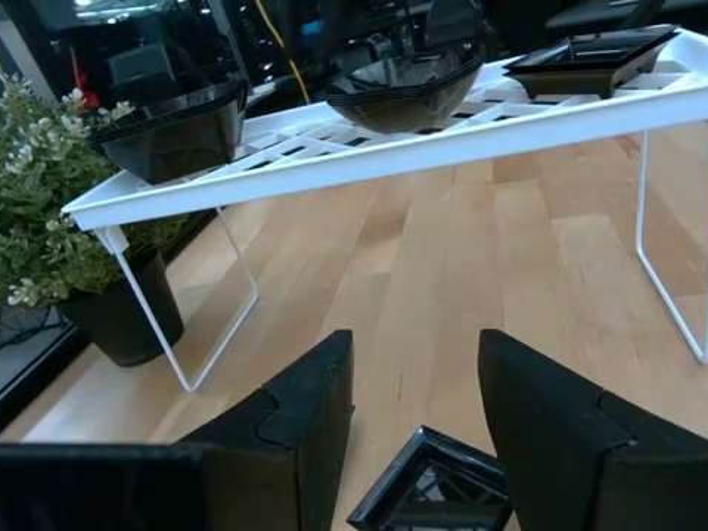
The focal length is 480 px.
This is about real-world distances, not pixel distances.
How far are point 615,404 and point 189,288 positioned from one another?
19.24 inches

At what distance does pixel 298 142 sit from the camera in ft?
1.002

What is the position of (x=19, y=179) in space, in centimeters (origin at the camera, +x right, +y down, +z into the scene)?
(-19.9, -5.1, 28.9)

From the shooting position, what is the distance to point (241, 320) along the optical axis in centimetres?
42.4

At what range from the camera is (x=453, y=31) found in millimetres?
279

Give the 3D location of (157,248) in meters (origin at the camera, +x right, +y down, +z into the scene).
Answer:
(-0.157, -0.013, 0.388)

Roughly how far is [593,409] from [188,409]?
0.323 metres

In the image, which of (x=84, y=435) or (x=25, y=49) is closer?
(x=84, y=435)

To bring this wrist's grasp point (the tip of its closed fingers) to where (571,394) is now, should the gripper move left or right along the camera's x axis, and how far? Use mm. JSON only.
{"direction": "right", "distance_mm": 19}

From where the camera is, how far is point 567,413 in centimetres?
6.6

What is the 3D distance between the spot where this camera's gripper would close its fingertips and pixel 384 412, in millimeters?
194

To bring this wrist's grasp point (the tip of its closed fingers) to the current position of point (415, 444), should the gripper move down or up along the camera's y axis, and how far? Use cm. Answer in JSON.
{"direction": "down", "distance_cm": 7.3}

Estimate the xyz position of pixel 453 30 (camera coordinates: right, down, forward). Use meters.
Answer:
(0.059, -0.138, 0.279)

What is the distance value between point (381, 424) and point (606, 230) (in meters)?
0.256

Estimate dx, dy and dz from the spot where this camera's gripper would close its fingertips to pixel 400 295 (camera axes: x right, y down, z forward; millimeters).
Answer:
(25, 5, 285)

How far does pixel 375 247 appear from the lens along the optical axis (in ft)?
1.570

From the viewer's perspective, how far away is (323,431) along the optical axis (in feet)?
0.238

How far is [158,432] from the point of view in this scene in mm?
326

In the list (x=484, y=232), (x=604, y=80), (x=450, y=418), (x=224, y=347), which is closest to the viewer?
(x=604, y=80)

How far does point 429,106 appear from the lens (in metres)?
0.231

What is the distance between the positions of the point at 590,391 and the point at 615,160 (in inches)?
20.04

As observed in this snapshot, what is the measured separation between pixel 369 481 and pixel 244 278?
29.2 centimetres

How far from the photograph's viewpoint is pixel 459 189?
54.5cm

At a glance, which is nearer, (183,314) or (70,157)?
(70,157)

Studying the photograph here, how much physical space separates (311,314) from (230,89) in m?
0.185

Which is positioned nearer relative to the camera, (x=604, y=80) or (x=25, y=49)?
(x=604, y=80)

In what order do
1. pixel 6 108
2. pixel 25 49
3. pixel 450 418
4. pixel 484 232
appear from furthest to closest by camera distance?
1. pixel 25 49
2. pixel 484 232
3. pixel 6 108
4. pixel 450 418
